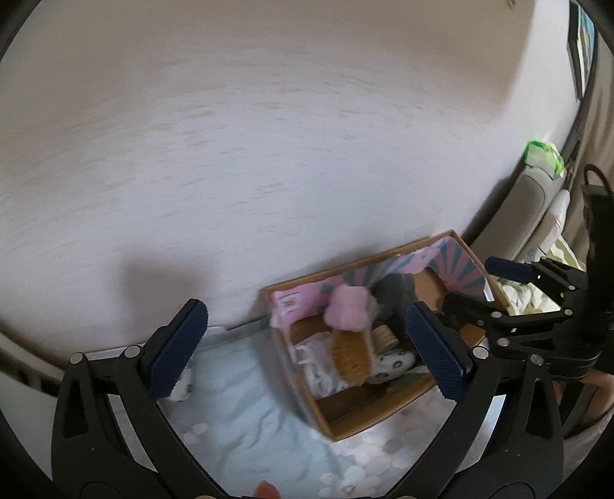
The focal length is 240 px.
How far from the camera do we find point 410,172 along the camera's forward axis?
24.9cm

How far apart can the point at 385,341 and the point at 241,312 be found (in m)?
0.207

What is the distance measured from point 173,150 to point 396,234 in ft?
0.997

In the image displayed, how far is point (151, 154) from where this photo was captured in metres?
0.133

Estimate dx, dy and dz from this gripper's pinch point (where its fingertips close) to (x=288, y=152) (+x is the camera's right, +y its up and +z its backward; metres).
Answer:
(-0.014, 0.112, -0.047)

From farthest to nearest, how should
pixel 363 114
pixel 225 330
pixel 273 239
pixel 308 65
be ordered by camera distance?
1. pixel 225 330
2. pixel 273 239
3. pixel 363 114
4. pixel 308 65

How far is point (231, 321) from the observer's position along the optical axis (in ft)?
1.080

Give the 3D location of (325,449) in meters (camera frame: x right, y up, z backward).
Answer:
(0.027, -0.274, -0.238)

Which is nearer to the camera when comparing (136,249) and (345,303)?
(136,249)

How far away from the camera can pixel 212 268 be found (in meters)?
0.240

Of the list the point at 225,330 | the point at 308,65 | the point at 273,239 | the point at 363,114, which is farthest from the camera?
the point at 225,330

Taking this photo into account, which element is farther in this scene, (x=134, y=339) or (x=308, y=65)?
(x=134, y=339)

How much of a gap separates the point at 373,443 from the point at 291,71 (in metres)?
0.429

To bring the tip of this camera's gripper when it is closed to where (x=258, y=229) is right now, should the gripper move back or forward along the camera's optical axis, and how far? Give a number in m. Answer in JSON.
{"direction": "forward", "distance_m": 0.096}

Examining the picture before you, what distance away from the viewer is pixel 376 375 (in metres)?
0.290

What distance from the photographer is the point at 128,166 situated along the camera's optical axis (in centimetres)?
13.0

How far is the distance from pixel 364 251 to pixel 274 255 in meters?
0.135

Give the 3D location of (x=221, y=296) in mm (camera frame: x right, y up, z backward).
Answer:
(-107, -59, -281)

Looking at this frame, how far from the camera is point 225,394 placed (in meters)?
0.274

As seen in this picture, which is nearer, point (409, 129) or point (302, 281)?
point (409, 129)

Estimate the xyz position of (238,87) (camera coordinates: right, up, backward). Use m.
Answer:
(-0.045, 0.107, -0.125)

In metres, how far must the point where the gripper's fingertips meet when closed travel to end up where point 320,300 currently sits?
0.214

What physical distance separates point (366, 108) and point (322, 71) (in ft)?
0.173

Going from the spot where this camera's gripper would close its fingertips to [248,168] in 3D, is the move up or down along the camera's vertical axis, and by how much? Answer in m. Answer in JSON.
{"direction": "up", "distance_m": 0.098}

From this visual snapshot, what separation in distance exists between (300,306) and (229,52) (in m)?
0.310

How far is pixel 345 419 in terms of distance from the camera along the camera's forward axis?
25.0 centimetres

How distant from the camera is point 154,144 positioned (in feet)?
0.424
